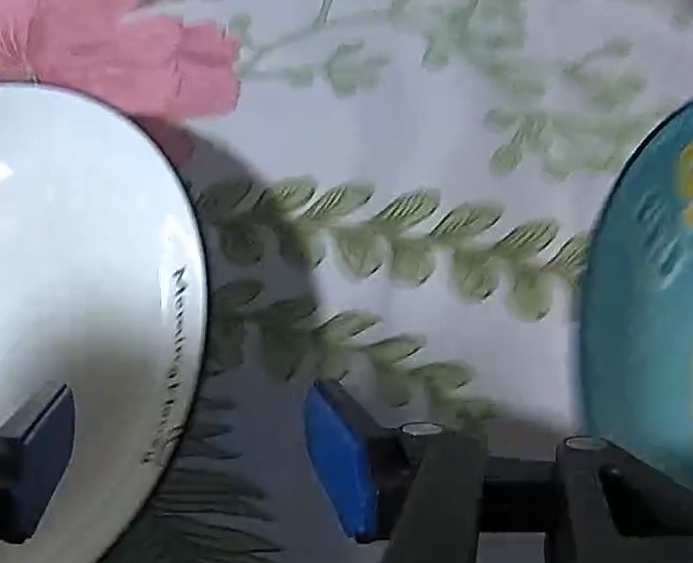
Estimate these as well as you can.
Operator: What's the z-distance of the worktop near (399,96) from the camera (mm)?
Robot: Depth: 273 millimeters.
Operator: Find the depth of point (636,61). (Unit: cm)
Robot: Maybe 27.1 centimeters.
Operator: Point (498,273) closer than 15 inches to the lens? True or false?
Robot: True.
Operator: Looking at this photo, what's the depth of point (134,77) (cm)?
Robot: I'd estimate 29.1 centimeters.
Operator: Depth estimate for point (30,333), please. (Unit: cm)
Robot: Around 23.4 centimeters.
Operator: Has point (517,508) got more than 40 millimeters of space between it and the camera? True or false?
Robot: True.
